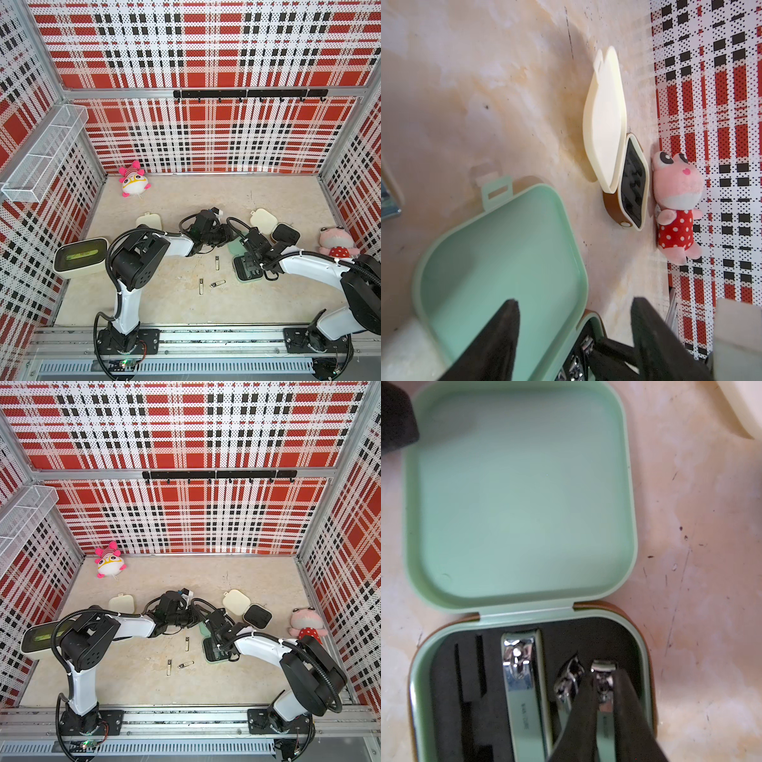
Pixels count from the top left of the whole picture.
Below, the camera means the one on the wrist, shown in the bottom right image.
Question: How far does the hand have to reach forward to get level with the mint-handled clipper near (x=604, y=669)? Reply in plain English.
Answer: The forward distance from the fingertips along the gripper's axis to the mint-handled clipper near (x=604, y=669) is 1.2 centimetres.

